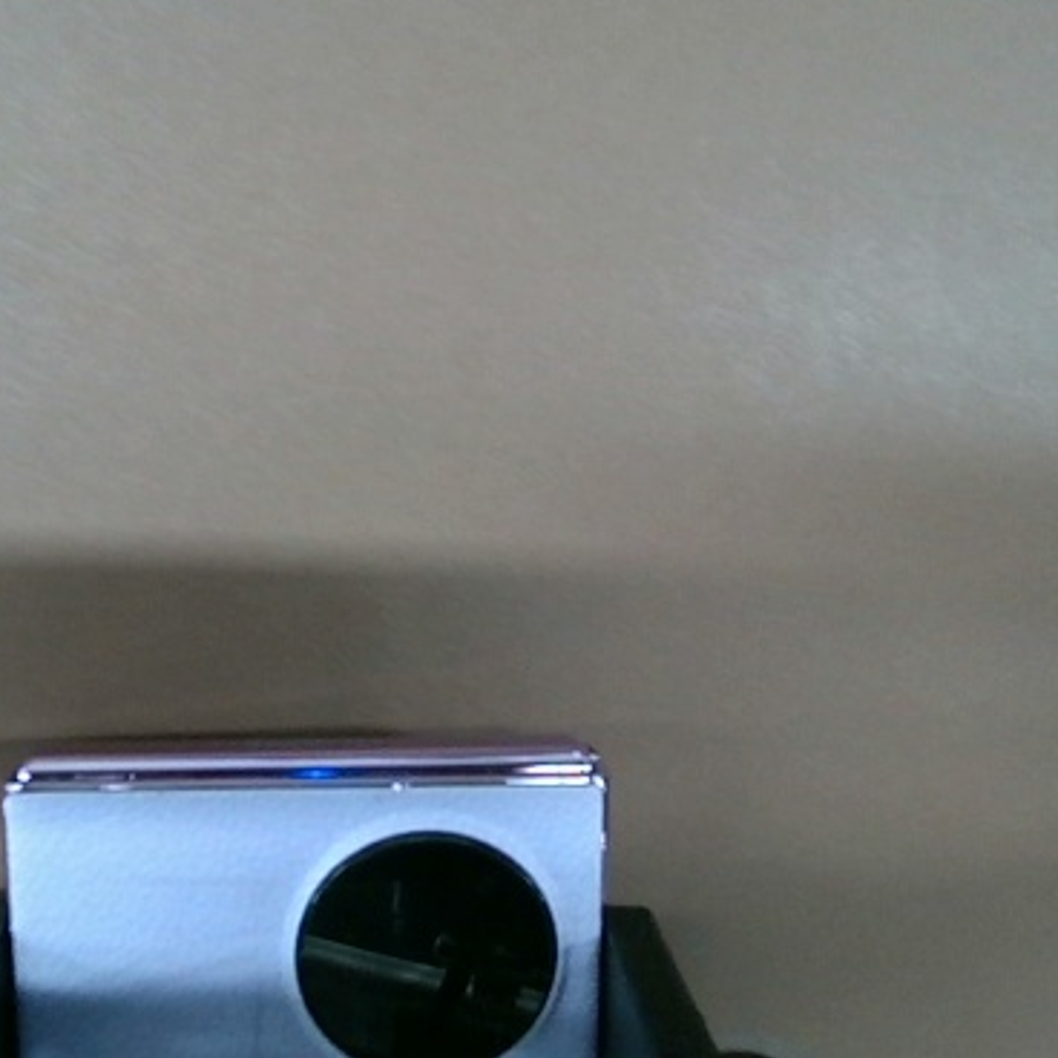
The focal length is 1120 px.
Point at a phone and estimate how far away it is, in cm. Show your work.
Pixel: (306, 955)
Edge pixels: (15, 967), (599, 967)
Size in pixels = 599 − 15 = 584 px
True size ≈ 7.1 cm
Depth = focal length × true size ÷ size in pixels = 1120 × 7.1 ÷ 584 = 13.6 cm
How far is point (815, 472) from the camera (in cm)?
18.4
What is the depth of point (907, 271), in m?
0.18
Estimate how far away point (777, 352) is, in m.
0.18
